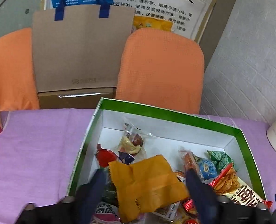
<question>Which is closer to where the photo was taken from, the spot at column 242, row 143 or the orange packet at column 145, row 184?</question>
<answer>orange packet at column 145, row 184</answer>
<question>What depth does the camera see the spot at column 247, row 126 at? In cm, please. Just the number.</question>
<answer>38.3</answer>
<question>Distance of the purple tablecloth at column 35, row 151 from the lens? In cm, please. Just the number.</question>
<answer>19.9</answer>
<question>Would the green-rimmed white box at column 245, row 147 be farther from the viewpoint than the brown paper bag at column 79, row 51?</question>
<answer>Nope.</answer>
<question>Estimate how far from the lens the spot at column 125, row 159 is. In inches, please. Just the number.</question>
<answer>8.1</answer>
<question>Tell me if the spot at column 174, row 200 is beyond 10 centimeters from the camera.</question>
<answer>Yep.</answer>
